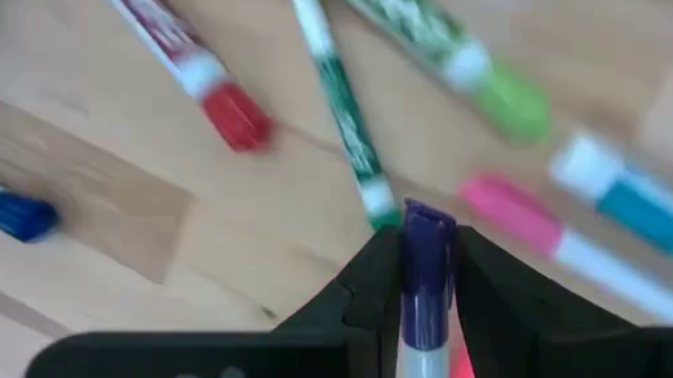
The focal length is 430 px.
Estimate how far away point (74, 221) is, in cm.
19.2
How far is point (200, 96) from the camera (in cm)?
15.4
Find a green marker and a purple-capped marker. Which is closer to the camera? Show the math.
Green marker: at (437, 42), depth ≈ 13.7 cm
Purple-capped marker: at (428, 229), depth ≈ 9.6 cm
Comparison: 9.6 < 13.7
Closer: purple-capped marker
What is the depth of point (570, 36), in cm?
14.1
